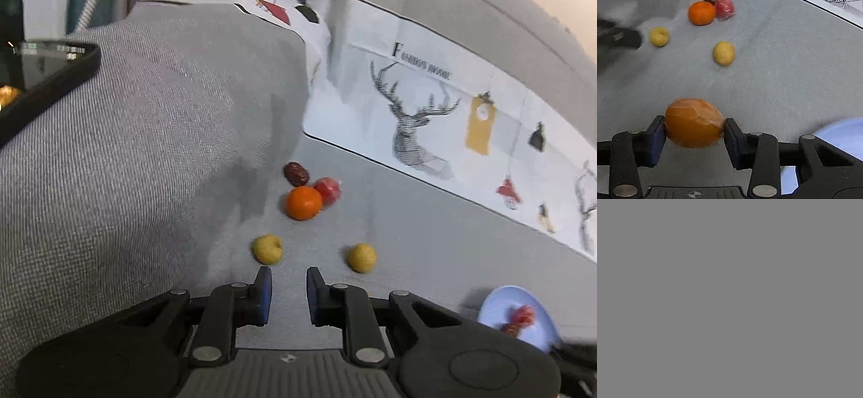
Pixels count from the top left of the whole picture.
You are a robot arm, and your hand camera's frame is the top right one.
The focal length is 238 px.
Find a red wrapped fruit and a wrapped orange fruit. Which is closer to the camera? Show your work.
Red wrapped fruit: pixel (724, 7), depth: about 31.8 cm
Wrapped orange fruit: pixel (694, 122), depth: about 12.7 cm
Comparison: 12.7 < 31.8
Answer: wrapped orange fruit
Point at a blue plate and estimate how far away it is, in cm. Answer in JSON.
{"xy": [855, 139], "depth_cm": 19.0}
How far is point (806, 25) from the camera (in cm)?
31.5
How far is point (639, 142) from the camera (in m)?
0.096
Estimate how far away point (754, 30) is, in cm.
31.5
